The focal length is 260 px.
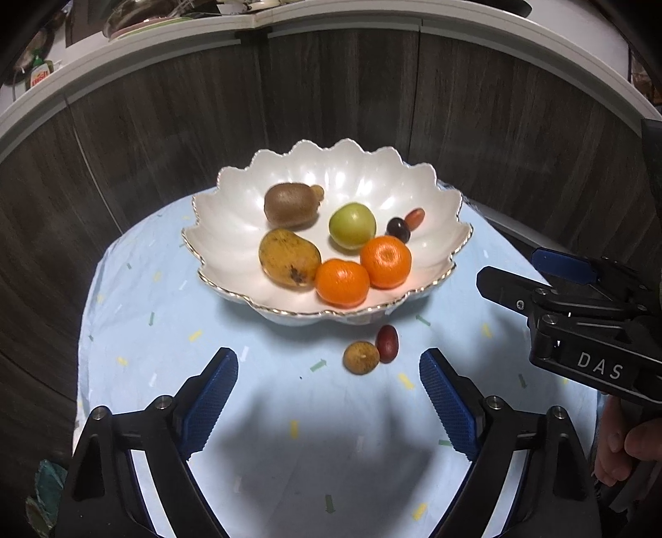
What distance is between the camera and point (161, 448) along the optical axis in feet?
0.155

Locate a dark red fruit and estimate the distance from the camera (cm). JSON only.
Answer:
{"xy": [387, 344], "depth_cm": 19.2}

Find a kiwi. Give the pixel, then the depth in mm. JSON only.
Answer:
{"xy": [290, 206], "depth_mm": 260}

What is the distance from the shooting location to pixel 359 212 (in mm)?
239

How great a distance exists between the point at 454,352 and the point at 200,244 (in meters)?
0.245

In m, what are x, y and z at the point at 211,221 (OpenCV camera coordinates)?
(-0.124, -0.064, 0.246)

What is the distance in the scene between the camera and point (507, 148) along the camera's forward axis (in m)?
0.311

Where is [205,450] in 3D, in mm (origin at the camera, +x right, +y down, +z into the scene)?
(-93, 129, 147)

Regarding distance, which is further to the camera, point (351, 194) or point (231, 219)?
point (351, 194)

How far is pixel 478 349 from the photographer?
0.193 metres

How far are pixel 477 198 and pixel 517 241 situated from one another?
127 millimetres

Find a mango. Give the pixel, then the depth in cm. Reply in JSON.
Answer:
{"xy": [289, 258], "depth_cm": 21.5}

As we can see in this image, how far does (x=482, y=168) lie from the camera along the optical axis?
1.212ft

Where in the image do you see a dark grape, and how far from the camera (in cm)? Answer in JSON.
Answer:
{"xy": [398, 230], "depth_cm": 25.7}

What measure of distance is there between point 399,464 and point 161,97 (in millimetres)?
616

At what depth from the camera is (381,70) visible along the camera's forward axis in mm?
335

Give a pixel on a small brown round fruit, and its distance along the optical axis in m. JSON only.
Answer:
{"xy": [361, 357], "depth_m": 0.178}

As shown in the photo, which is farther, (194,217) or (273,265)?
(194,217)

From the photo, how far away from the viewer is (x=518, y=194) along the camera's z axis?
1.159ft

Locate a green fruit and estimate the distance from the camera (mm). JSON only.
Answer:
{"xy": [352, 226], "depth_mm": 238}

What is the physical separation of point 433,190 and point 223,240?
0.793 ft

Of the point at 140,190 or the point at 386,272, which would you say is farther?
the point at 140,190

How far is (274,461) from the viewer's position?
0.146 m
